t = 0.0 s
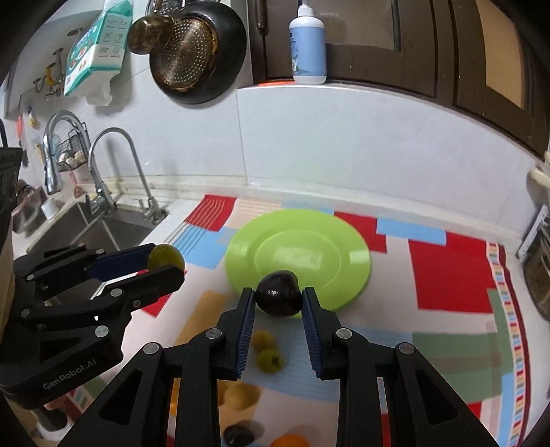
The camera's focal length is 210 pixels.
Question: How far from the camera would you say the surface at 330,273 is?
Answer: Approximately 296 millimeters.

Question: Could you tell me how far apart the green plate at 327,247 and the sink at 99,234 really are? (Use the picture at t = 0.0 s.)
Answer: Approximately 626 millimeters.

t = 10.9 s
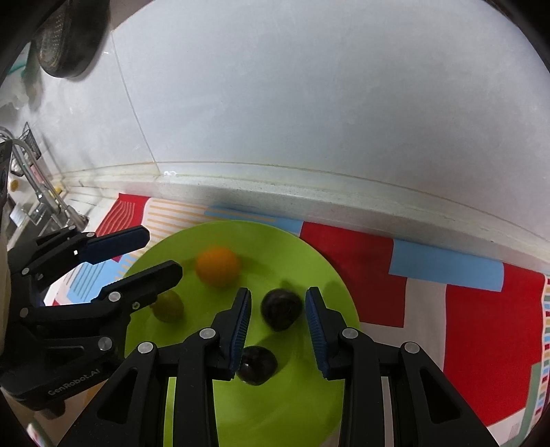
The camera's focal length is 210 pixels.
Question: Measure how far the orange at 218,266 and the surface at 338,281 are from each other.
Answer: Approximately 91 millimeters.

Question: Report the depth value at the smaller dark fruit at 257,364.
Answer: Approximately 112 millimeters.

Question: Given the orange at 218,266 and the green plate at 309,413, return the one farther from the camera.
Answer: The orange.

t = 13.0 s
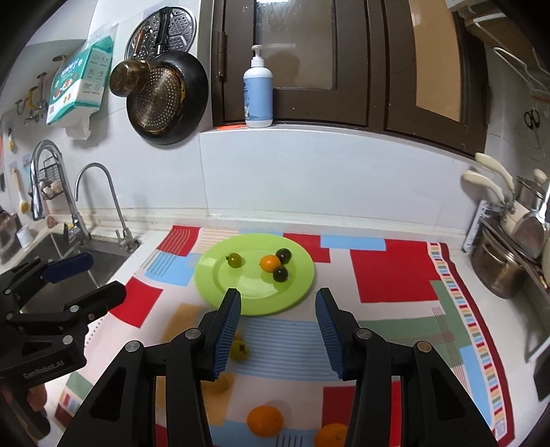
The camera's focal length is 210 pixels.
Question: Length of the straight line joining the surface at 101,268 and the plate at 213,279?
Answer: Approximately 361 millimeters.

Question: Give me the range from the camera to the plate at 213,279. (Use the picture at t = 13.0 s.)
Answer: Approximately 365 millimeters.

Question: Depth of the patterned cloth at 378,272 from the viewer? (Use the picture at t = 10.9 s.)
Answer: Approximately 166 millimeters.

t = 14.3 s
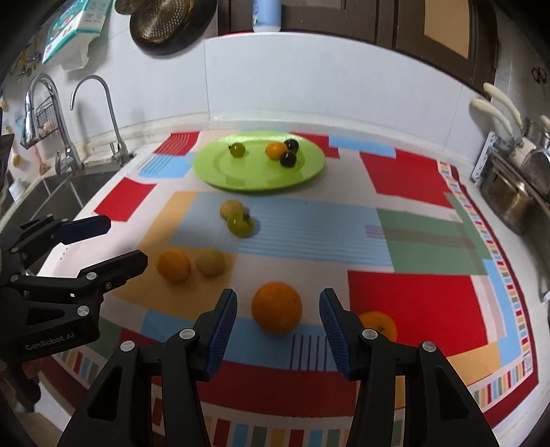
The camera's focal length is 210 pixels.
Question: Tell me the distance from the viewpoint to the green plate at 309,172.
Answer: Approximately 297 millimeters.

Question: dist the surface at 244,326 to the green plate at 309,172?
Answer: Approximately 227 millimeters.

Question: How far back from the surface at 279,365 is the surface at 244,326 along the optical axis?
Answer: Approximately 22 millimeters.

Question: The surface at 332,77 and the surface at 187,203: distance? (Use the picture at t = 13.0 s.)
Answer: Approximately 467 millimeters.

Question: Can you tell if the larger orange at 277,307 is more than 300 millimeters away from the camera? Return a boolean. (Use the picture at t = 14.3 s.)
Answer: False

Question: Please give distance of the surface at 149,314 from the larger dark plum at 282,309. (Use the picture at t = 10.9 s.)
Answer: Approximately 123 millimeters.

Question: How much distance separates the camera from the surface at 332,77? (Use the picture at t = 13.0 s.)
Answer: Approximately 371 millimeters.

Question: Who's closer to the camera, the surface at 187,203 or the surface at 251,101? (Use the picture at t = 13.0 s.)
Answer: The surface at 251,101.

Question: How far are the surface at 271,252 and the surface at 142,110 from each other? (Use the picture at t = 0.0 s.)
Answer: Approximately 471 millimeters.

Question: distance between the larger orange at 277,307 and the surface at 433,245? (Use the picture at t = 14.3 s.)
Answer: Approximately 228 millimeters.

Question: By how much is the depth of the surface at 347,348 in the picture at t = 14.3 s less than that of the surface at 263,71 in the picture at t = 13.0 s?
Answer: 252 millimeters.

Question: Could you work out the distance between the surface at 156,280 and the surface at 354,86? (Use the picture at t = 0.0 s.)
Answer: Approximately 396 millimeters.

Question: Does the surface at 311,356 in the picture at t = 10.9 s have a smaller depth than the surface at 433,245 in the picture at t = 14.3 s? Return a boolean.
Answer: True

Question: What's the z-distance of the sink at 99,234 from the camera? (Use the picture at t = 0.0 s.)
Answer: Approximately 465 millimeters.

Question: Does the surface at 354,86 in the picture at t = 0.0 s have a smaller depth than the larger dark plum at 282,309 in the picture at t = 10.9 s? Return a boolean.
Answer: False

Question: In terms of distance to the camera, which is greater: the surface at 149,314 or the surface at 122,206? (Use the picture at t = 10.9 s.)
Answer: The surface at 122,206.

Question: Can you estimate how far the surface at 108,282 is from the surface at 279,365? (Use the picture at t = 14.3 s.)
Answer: Approximately 133 millimeters.

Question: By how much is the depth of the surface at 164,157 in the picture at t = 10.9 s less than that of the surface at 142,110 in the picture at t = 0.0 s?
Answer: 164 millimeters.

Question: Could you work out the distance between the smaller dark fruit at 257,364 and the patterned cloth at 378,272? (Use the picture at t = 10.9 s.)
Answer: Approximately 123 millimeters.

